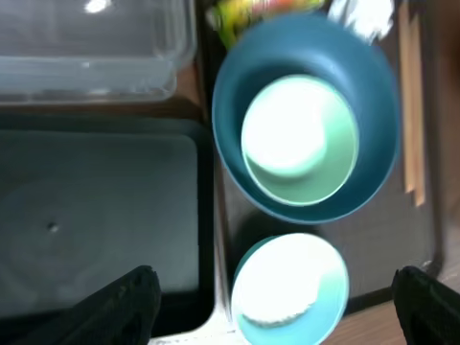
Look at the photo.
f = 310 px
To line up with the blue bowl located at (297, 44), should the gripper slide right or left?
=> Right
right or left: where does the black tray located at (86, 182) have to go to get to the blue bowl located at (297, 44)?
=> Right
Looking from the blue bowl located at (297, 44) in the image, is the black tray located at (86, 182) up or down?
=> Down
